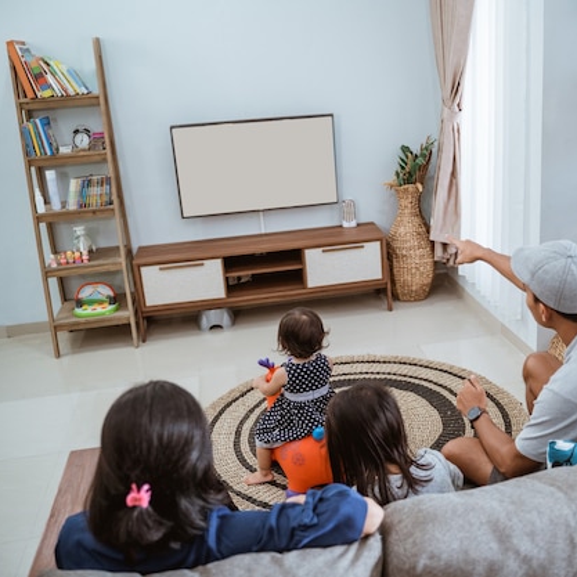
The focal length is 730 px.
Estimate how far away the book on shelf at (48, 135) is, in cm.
403.5
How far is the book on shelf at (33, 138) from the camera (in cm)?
397.9
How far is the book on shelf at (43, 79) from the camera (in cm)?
391.8
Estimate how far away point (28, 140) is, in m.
3.967
